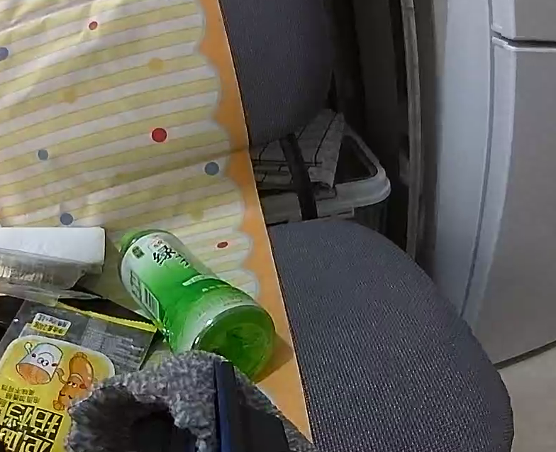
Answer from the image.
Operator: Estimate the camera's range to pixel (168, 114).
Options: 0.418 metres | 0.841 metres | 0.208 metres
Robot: 0.418 metres
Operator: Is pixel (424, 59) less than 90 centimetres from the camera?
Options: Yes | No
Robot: Yes
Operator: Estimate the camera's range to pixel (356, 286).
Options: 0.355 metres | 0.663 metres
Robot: 0.355 metres
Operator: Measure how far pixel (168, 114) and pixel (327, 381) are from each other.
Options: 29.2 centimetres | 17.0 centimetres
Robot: 29.2 centimetres
